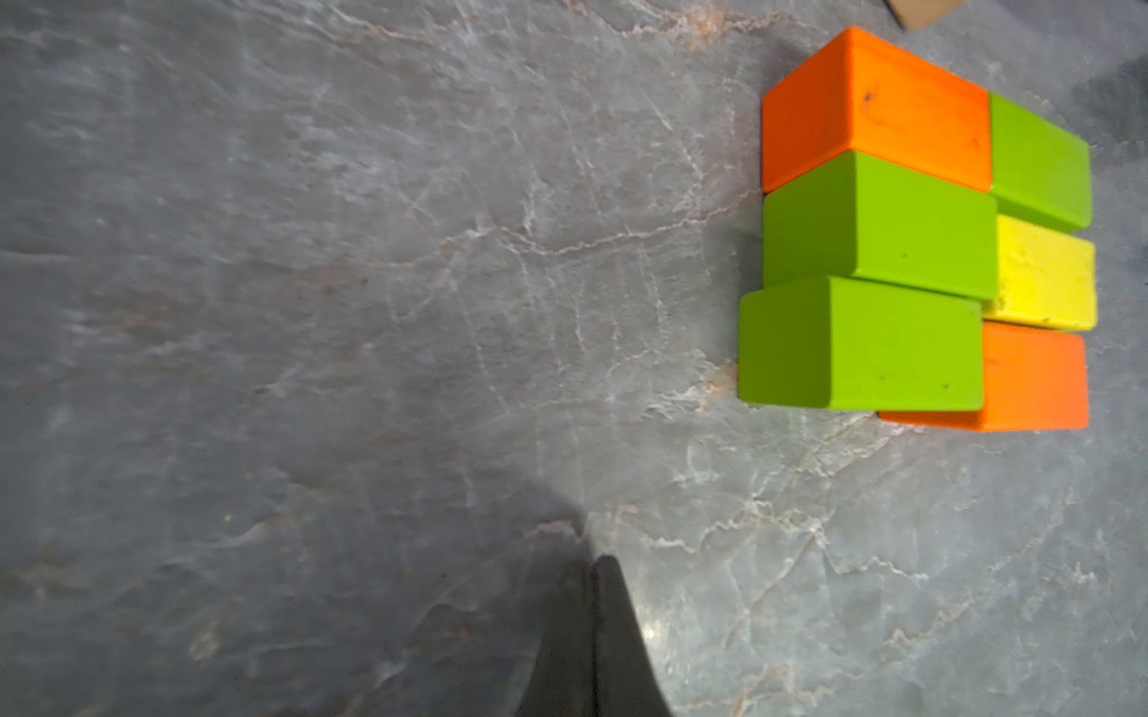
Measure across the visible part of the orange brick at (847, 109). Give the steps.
Real span ≈ 6.4 cm
Edges: (762, 109), (989, 109)
Span in the image = 989 - 762 = 227 px
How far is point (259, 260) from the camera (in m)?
0.08
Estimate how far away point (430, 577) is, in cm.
8.7
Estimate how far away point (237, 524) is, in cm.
7.6
